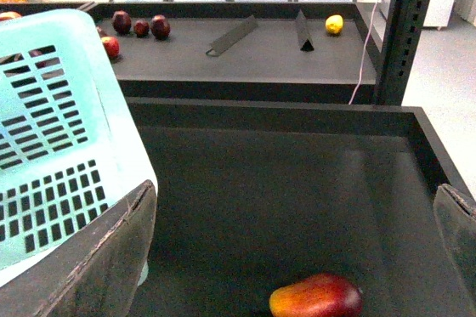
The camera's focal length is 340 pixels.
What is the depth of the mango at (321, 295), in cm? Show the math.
Real size ≈ 12.2 cm
Edges: (270, 295), (361, 295)
Size in the image = 361 - 270 = 91 px
Distance = focal length · real size / size in the image = 340 · 12.2 / 91 = 45.6 cm
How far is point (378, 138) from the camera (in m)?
0.792
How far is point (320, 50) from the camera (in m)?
1.176
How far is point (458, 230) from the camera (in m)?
0.088
